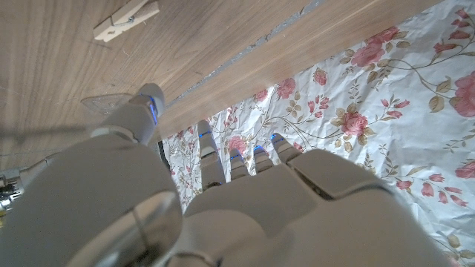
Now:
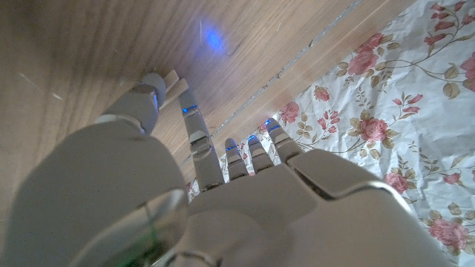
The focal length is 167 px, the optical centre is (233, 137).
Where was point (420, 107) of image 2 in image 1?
[403, 113]
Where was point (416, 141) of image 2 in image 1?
[388, 144]
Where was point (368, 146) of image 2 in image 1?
[344, 138]
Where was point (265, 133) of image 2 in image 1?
[258, 102]
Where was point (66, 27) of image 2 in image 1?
out of view
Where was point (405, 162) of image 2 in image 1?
[370, 161]
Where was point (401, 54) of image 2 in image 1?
[407, 55]
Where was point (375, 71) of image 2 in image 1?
[376, 67]
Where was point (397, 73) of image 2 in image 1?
[395, 74]
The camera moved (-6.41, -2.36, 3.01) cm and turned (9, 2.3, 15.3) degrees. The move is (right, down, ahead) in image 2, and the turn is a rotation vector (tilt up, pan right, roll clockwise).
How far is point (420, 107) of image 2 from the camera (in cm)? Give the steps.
Same point in image 1: (403, 113)
Lens distortion: small
With the camera's turn undone = (403, 113) rotated by (-9, -2.3, -15.3) degrees = (377, 99)
Shift in x = 377 - 420 = -43 px
Pixels from centre = 377 - 233 = 144 px
Depth = (focal length * move right - pixels from centre * move ahead) / shift = (167 * (-6.41) - 144 * 3.01) / (-43) = (-1070.47 - 433.44) / (-43) = -1503.91 / (-43) = 35.0 cm
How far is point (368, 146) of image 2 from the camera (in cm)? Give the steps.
Same point in image 1: (344, 138)
Lens distortion: small
With the camera's turn undone = (344, 138) rotated by (-9, -2.3, -15.3) degrees = (334, 136)
Shift in x = 334 - 368 = -34 px
Pixels from centre = 334 - 233 = 101 px
Depth = (focal length * move right - pixels from centre * move ahead) / shift = (167 * (-6.41) - 101 * 3.01) / (-34) = (-1070.47 - 304.01) / (-34) = -1374.48 / (-34) = 40.4 cm
